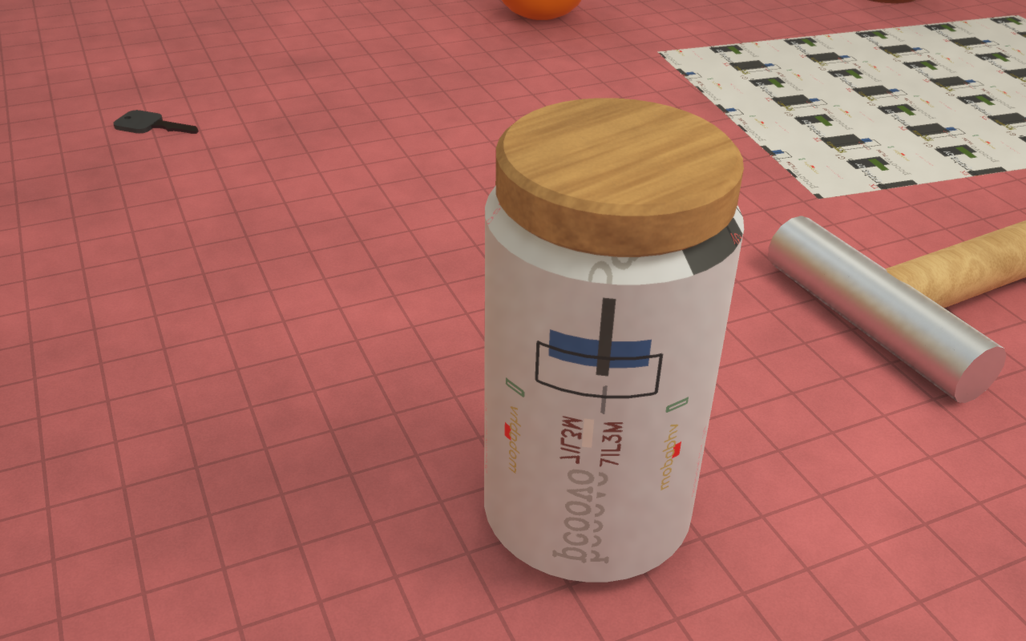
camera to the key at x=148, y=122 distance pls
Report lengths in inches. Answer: 22.8 inches
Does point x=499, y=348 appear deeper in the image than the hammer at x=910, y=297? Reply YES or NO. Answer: NO
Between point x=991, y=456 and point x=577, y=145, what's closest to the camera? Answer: point x=577, y=145
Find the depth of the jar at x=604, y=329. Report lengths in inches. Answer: 10.1 inches
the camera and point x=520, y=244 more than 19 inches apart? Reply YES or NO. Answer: NO
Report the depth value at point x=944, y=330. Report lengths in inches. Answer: 15.6 inches
